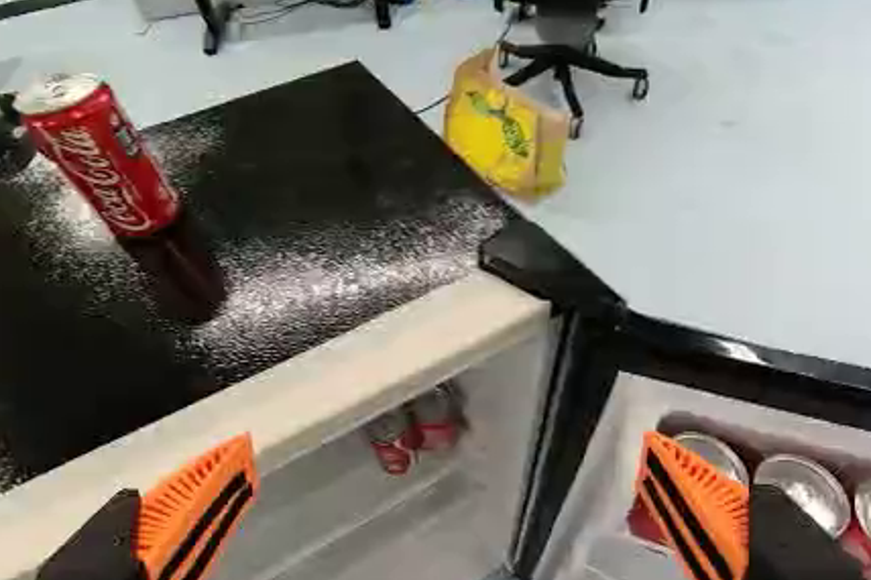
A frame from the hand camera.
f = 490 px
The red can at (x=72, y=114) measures 2 inches across.
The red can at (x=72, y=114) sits 12 inches from the camera.
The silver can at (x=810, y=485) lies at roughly 12 inches from the camera.
